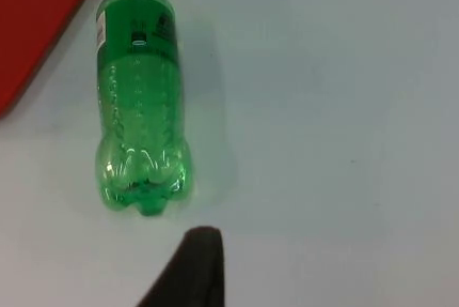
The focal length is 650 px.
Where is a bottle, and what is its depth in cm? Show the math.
Pixel: (142, 154)
Edges: (97, 81), (180, 81)
Apparent size = 180 - 97 = 83 px
Actual size ≈ 5.7 cm
Distance = focal length × actual size / apparent size = 650 × 5.7 / 83 = 44.6 cm
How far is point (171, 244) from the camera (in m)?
0.423
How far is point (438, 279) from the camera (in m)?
0.404
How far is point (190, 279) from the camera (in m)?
0.092
